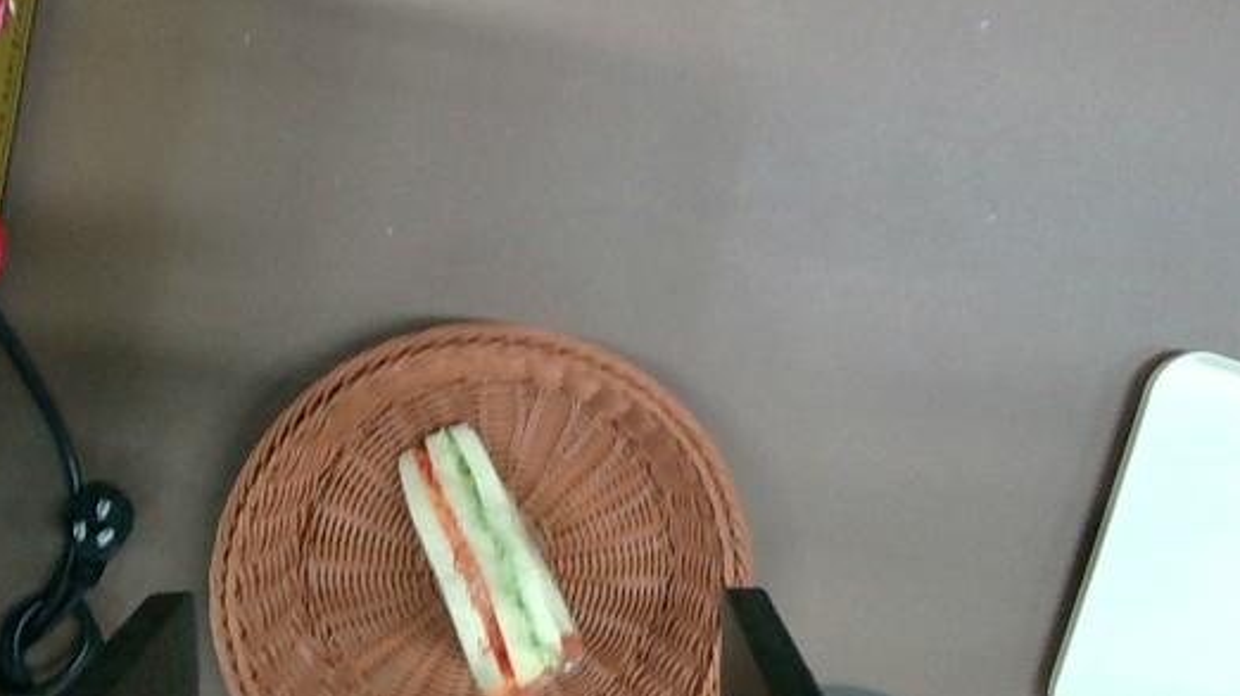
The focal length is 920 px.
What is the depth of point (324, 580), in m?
0.533
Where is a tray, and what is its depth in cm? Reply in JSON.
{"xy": [1222, 576], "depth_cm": 60.0}
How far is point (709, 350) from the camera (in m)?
0.566
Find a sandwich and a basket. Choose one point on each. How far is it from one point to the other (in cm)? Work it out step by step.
Sandwich: pixel (490, 573), depth ≈ 46.8 cm
Basket: pixel (321, 602), depth ≈ 53.3 cm
Gap in the image plane ≈ 11.3 cm
Depth gap = 53.3 - 46.8 = 6.5 cm
Distance = sqrt(gap in the image plane^2 + depth gap^2) = sqrt(11.3^2 + 6.5^2) = 13.0 cm
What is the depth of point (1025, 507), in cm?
58.9
